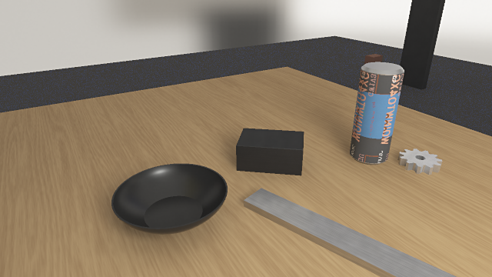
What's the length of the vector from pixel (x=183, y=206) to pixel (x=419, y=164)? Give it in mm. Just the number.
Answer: 314
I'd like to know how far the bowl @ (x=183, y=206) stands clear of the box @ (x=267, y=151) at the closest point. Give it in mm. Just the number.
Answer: 56
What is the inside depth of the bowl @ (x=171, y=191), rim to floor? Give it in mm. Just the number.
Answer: 28
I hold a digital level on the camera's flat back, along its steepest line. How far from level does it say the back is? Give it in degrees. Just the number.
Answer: 65
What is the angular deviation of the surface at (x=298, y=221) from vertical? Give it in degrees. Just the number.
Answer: 90
